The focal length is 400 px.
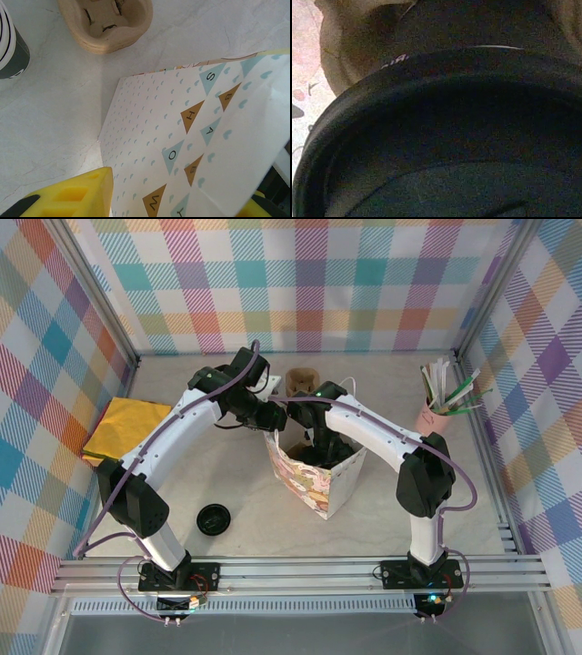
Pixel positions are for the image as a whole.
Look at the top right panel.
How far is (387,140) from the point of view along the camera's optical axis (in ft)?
0.234

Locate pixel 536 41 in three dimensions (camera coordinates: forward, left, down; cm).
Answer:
(9.0, -2.2, -1.5)

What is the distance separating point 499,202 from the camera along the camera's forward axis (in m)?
0.068

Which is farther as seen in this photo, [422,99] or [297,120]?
[297,120]

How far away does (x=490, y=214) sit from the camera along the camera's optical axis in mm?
69

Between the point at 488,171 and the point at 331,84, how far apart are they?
9.4 centimetres

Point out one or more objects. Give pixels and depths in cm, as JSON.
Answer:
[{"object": "takeout coffee", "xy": [484, 206], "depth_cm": 6.9}]

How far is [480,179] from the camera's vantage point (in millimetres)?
65

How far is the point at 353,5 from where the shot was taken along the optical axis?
0.451ft

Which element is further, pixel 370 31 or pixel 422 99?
pixel 370 31

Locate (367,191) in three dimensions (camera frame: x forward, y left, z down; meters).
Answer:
(0.068, 0.012, 0.014)

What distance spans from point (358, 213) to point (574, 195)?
0.121ft

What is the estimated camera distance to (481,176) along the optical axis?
0.212 ft

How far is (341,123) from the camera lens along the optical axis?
0.073 meters

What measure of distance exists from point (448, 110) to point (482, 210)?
0.018 meters

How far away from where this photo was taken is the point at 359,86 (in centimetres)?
7.5

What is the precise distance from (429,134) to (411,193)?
0.033 feet

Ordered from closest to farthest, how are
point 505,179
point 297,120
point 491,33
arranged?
point 505,179 → point 491,33 → point 297,120
